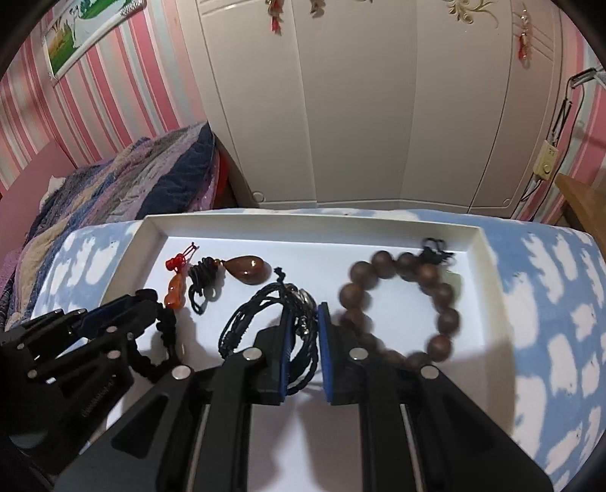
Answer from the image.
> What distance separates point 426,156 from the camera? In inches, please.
32.4 inches
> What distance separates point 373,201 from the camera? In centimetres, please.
105.3 centimetres
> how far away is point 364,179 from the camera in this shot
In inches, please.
37.9 inches
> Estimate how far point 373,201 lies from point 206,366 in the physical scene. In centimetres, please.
103.9 centimetres
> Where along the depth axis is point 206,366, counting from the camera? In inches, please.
5.8 inches
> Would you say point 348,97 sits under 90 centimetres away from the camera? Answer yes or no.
yes
